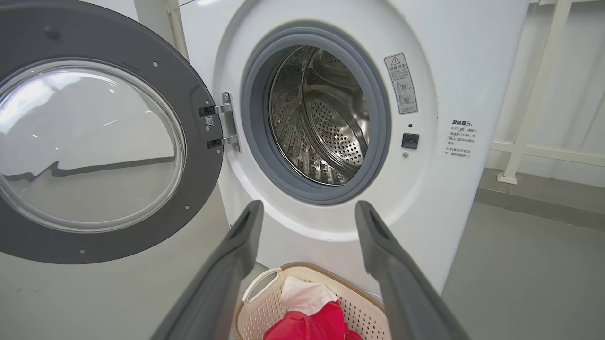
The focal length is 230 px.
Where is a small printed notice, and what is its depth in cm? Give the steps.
Position in the image: (395, 63)
Edge pixels: (394, 55), (410, 112)
Apparent size = sqrt((410 - 394)^2 + (112 - 55)^2) = 59 px
Real size: about 8.2 cm
Distance = focal length * real size / apparent size = 230 * 8.2 / 59 = 32.0 cm
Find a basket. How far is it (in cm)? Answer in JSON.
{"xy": [261, 310], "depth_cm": 49.6}
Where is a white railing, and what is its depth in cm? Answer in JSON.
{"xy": [517, 147], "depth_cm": 83.5}
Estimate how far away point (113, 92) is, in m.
0.383
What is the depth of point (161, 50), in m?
0.419
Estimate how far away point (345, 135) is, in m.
0.718
